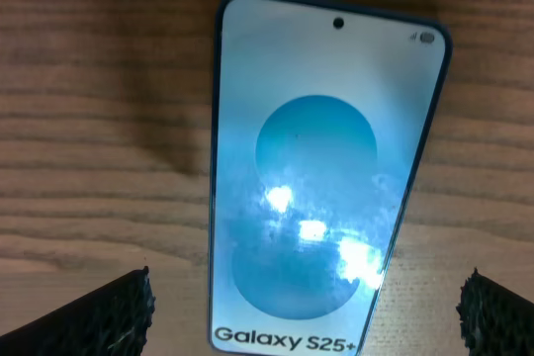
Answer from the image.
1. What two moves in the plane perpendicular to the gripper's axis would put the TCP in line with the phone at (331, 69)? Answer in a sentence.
The sideways and vertical offset from the gripper's axis to the phone at (331, 69) is 0.3 in to the right and 2.3 in up.
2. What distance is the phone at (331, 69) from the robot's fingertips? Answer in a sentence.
The gap from the gripper tips to the phone at (331, 69) is around 2.7 in.
